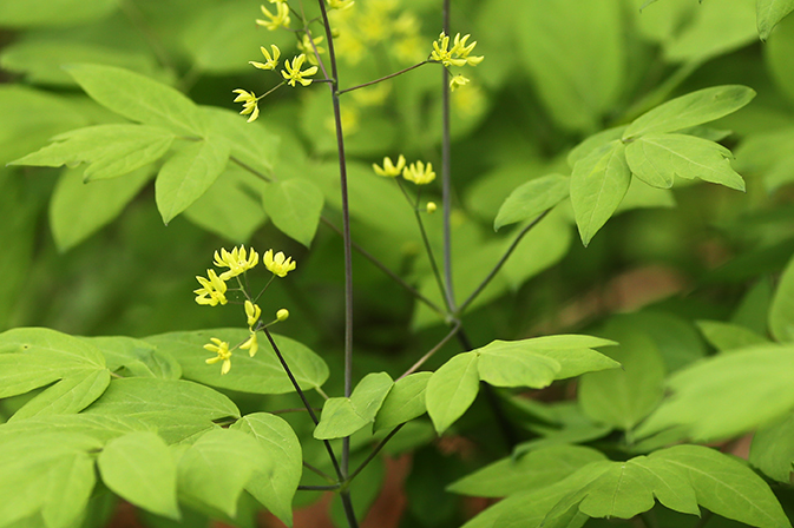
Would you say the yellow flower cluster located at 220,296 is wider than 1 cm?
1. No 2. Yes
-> 2.
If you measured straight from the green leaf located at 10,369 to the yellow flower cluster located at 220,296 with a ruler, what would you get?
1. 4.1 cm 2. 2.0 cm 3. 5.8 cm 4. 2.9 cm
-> 3.
